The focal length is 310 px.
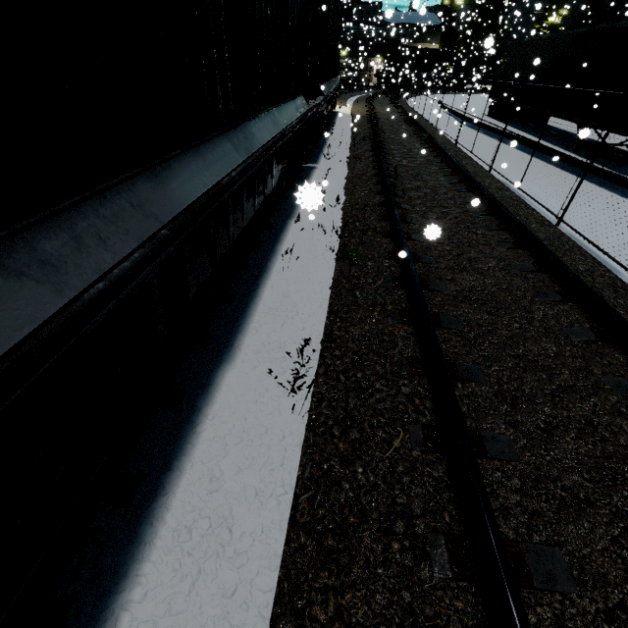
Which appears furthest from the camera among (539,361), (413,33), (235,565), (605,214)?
(413,33)

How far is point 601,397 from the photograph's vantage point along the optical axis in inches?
109

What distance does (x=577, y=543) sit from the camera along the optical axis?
191 cm

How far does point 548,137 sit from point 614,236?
456 inches

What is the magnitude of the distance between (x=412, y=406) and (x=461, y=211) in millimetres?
5146

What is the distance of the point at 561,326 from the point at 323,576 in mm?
3528

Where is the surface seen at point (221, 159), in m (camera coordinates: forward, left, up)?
(2.52, 0.75, 1.24)

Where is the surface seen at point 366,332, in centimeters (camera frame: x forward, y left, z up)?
(337, -56, -19)

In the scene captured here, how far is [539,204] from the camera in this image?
6.95 m

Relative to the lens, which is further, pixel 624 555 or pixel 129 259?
pixel 624 555

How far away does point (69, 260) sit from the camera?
1214 millimetres

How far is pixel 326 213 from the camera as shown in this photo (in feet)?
19.6

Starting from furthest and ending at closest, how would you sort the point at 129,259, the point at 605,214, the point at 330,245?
the point at 605,214 > the point at 330,245 > the point at 129,259

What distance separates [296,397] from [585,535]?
2084 mm

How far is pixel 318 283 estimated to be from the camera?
4.12 meters

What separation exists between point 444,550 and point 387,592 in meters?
0.39

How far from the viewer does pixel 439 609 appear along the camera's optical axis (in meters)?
1.63

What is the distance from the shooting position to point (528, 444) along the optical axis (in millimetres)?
2396

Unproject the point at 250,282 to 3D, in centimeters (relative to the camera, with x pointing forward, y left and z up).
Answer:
(387, 78, 39)

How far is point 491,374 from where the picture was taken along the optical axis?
2939mm

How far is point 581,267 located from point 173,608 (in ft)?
20.0

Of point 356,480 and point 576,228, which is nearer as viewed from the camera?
point 356,480
